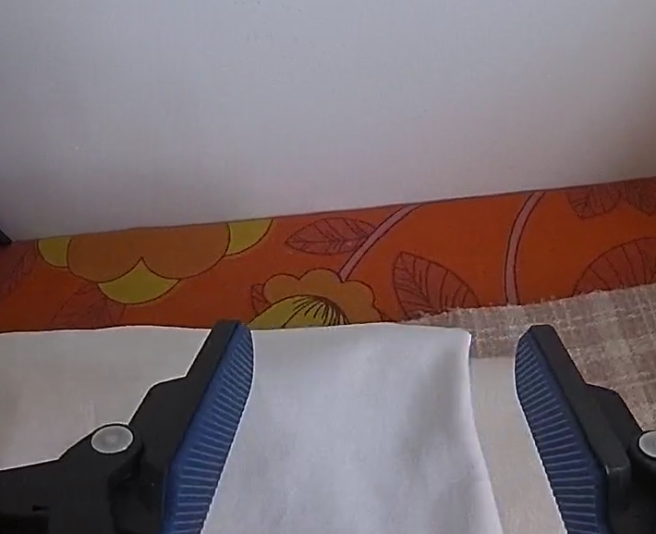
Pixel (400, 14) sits 0.248 m from the camera.
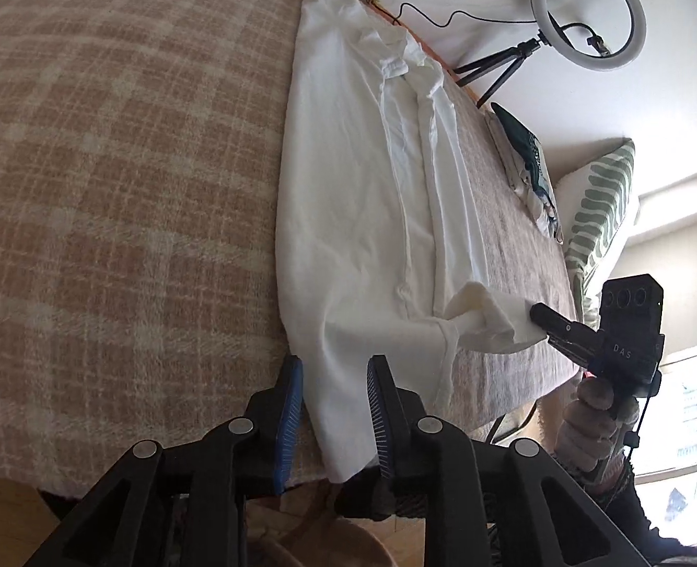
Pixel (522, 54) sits 0.438 m from the camera.
